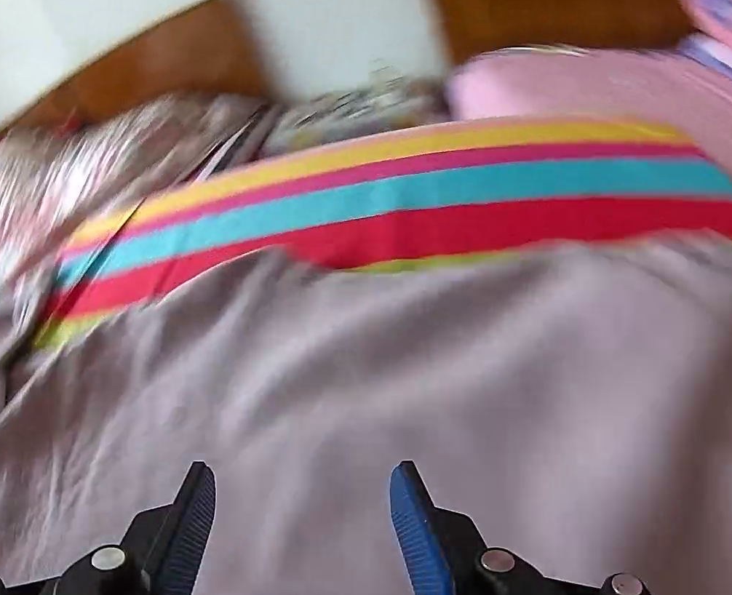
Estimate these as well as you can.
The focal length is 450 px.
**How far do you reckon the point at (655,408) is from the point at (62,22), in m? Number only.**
2.072

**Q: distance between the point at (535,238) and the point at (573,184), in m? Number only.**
0.089

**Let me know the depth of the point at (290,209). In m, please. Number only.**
0.406

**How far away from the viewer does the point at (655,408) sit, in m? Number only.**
0.151

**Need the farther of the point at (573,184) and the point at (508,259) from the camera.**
point at (573,184)

